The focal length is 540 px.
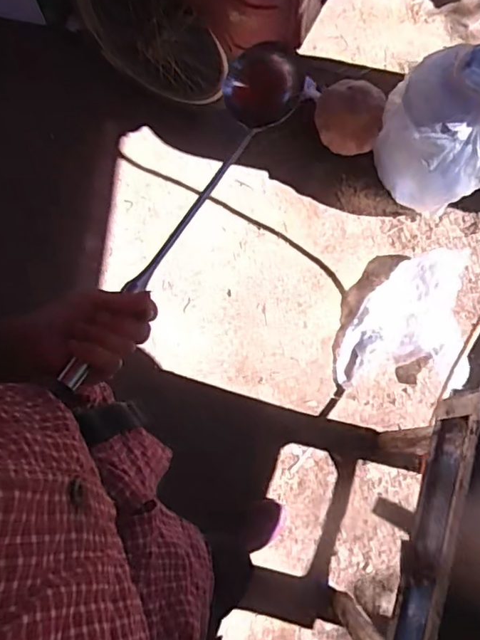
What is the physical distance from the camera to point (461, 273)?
1.438 meters

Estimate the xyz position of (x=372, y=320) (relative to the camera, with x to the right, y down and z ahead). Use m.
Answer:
(0.351, 0.002, 1.431)

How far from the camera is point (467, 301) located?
1.460 metres

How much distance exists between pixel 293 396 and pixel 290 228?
1.542 ft

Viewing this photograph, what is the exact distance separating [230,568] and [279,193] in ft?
3.247

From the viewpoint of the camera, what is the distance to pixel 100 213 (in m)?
1.564

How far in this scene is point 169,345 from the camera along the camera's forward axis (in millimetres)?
1447

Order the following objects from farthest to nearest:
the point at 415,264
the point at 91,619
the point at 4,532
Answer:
the point at 415,264 > the point at 91,619 > the point at 4,532

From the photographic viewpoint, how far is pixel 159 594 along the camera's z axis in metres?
0.478

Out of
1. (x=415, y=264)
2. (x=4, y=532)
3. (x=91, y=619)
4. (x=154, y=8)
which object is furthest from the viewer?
(x=415, y=264)

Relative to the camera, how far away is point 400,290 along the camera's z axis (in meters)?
1.425

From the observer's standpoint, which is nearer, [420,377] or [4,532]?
[4,532]

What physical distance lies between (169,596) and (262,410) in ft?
3.039

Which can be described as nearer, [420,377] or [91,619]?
[91,619]

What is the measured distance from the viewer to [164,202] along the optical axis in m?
1.542

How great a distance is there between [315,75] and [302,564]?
4.659 ft

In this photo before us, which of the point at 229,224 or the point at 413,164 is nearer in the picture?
the point at 413,164

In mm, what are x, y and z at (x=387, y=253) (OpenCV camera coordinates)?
(414, -188, 1501)

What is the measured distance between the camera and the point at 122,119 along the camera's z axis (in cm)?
157.9

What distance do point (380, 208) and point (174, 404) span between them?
790 millimetres

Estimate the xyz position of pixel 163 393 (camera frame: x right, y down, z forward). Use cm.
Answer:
(-20.2, 19.3, 143.9)

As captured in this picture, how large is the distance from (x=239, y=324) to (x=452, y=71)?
2.568 ft

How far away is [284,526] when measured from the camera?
134.0 centimetres
